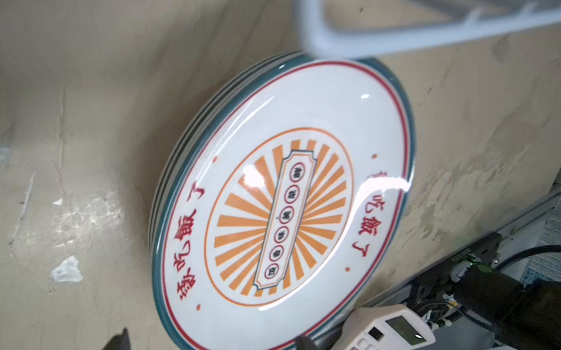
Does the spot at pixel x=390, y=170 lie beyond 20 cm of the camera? yes
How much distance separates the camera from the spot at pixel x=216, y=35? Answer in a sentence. It's roughly 15.7 cm from the lens.
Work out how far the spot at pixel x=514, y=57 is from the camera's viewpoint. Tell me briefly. Maybe 36.9 cm.
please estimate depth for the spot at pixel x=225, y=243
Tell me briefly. Estimated at 17.6 cm.
